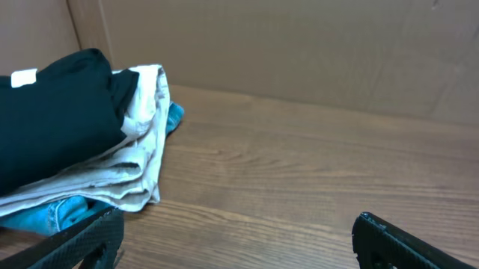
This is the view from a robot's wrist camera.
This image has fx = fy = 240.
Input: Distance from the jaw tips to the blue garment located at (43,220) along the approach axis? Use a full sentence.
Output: In the gripper's forward direction, the gap from the tips to the blue garment located at (43,220) measures 0.098 m.
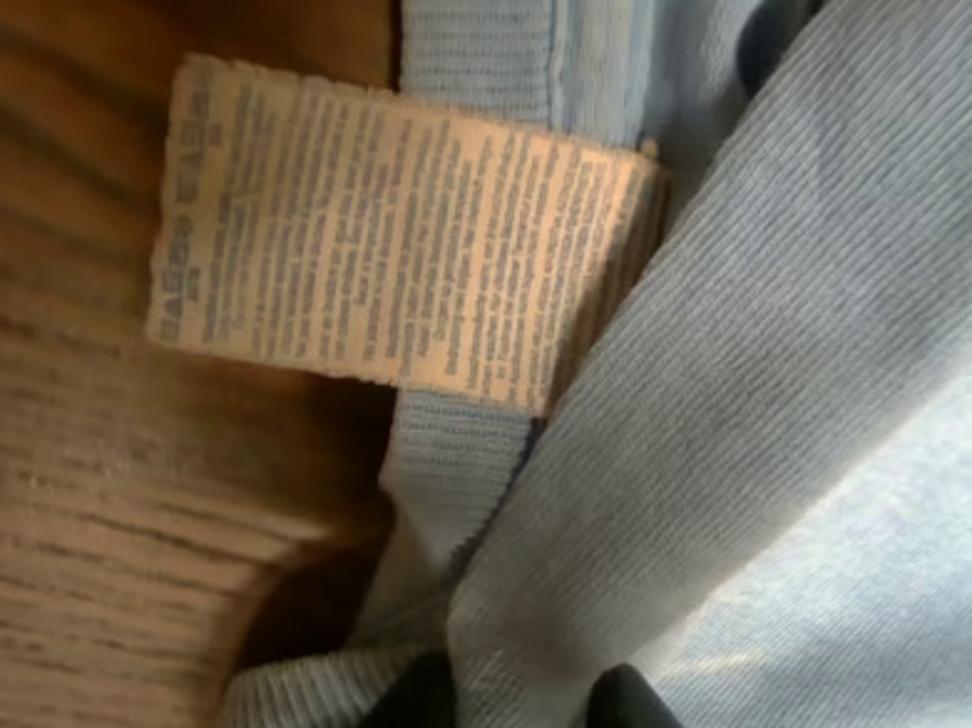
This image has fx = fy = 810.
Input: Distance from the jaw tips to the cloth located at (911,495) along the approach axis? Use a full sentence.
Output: In the gripper's forward direction, the gap from the tips to the cloth located at (911,495) measures 0.027 m.
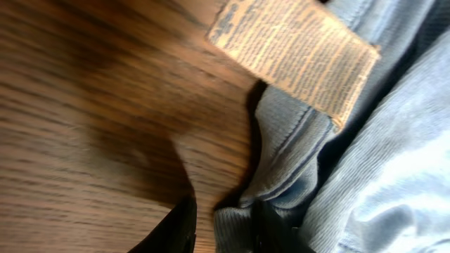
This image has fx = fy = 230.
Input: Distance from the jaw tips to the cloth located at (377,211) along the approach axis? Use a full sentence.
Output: In the gripper's forward direction, the gap from the tips to the cloth located at (377,211) measures 0.025 m.
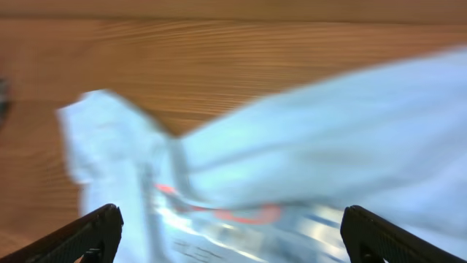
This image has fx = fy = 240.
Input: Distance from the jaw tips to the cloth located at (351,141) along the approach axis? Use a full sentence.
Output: In the gripper's forward direction, the gap from the tips to the cloth located at (351,141) measures 0.191 m.
